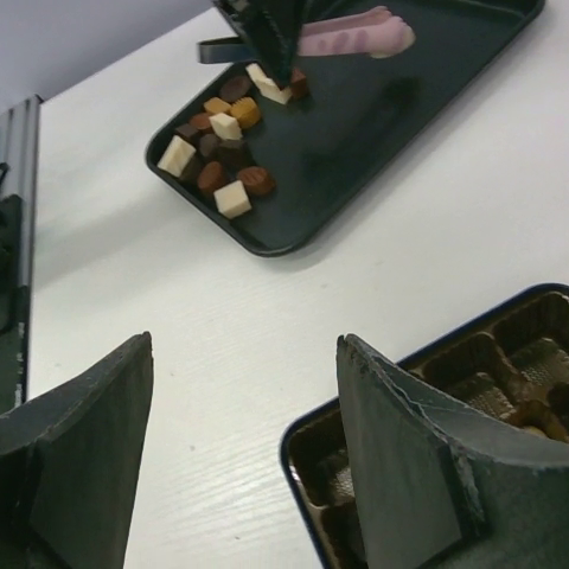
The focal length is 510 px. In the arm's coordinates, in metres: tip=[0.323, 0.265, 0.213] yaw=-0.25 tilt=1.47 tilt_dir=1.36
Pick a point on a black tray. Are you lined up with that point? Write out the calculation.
Black tray: pixel (326, 141)
Spot straight below the gripper: (367, 484)
Offset right in the image ≈ 0.000 m
Offset up in the image ≈ 0.297 m
Image right, in the arm's axes = (cos(yaw), sin(yaw)) = (cos(-0.25), sin(-0.25)) = (0.969, -0.247)
Image up, in the arm's axes = (-sin(yaw), cos(yaw)) = (0.247, 0.969)
Move = offset right × image right + offset up × image up = 0.000 × (0.969, -0.247) + 0.297 × (0.247, 0.969) = (0.073, 0.288) m
Goal = tip + move = (0.323, 0.265) + (0.073, 0.288) = (0.396, 0.553) m
Length of the move = √(0.073² + 0.288²) = 0.297 m
Lined up (within 0.02 m)? 0.297 ≥ 0.02, so no
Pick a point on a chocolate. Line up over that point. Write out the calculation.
Chocolate: pixel (256, 178)
Spot straight below the gripper: (367, 484)
Offset right in the image ≈ -0.063 m
Offset up in the image ≈ 0.262 m
Image right, in the arm's axes = (cos(yaw), sin(yaw)) = (cos(-0.25), sin(-0.25)) = (0.969, -0.247)
Image up, in the arm's axes = (-sin(yaw), cos(yaw)) = (0.247, 0.969)
Move = offset right × image right + offset up × image up = -0.063 × (0.969, -0.247) + 0.262 × (0.247, 0.969) = (0.004, 0.269) m
Goal = tip + move = (0.323, 0.265) + (0.004, 0.269) = (0.327, 0.534) m
Length of the move = √(0.004² + 0.269²) = 0.269 m
Lined up before the move (within 0.02 m)? 0.269 ≥ 0.02, so no
